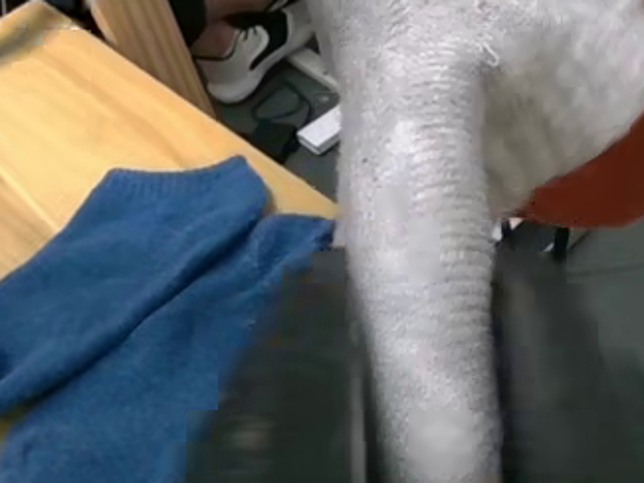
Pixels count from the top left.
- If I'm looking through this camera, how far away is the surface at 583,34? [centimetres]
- It's roughly 11 cm from the lens.
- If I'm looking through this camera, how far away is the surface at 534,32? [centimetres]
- It's roughly 10 cm from the lens.
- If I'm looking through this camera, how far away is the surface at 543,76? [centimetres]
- It's roughly 10 cm from the lens.
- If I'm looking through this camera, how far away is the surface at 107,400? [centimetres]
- It's roughly 32 cm from the lens.
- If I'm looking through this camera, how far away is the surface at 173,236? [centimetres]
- It's roughly 38 cm from the lens.
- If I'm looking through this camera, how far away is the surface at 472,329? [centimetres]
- It's roughly 8 cm from the lens.
